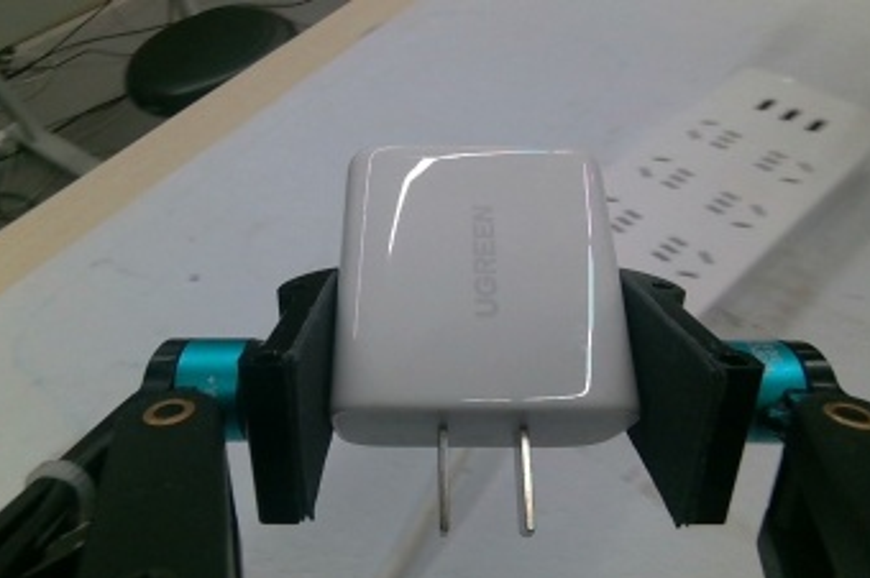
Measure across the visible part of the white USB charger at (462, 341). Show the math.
Physical size ≈ 4.9 cm
Edge pixels: (336, 341), (628, 341)
Size in pixels = 628 - 336 = 292 px
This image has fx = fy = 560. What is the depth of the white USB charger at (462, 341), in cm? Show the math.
Depth = focal length * physical size / size in pixels = 560 * 4.9 / 292 = 9.4 cm
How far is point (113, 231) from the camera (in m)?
0.35
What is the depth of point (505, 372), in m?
0.09
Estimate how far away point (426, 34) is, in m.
0.45
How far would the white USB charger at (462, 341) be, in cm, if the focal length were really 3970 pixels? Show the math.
Depth = focal length * physical size / size in pixels = 3970 * 4.9 / 292 = 66.6 cm
